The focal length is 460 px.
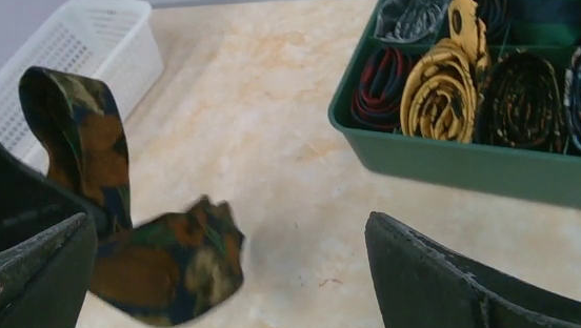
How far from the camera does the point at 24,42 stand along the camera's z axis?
0.789m

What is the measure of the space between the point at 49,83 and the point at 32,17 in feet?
2.130

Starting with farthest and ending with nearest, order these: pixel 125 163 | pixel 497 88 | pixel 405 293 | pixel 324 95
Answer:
pixel 324 95 → pixel 497 88 → pixel 125 163 → pixel 405 293

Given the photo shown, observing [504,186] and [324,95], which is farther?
[324,95]

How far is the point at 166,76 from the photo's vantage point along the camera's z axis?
692 millimetres

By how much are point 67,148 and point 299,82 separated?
341 mm

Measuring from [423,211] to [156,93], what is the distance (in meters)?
0.441

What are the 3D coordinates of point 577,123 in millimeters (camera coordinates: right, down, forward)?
(194, -28, 329)

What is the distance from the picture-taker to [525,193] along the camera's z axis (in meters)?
0.383

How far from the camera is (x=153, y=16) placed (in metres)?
0.818

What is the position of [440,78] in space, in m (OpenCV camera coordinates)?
(0.119, -0.069, 0.378)

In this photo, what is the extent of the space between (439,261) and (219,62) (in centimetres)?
59.8

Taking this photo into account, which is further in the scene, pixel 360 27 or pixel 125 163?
pixel 360 27

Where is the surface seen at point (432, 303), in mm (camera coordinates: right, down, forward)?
(31, 31, 104)

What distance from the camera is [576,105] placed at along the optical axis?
1.077 feet

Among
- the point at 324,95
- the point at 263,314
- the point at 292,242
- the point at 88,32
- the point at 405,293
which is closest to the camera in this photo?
the point at 405,293

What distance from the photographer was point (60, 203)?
0.264 m

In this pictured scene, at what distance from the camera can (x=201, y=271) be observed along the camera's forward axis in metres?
0.302

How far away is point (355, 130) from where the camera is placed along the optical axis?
393 millimetres

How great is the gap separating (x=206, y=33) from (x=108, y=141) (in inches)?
18.17

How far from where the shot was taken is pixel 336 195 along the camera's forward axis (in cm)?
46.5

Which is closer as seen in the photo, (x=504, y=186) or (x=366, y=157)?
(x=504, y=186)

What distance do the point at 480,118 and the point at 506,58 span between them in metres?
0.047
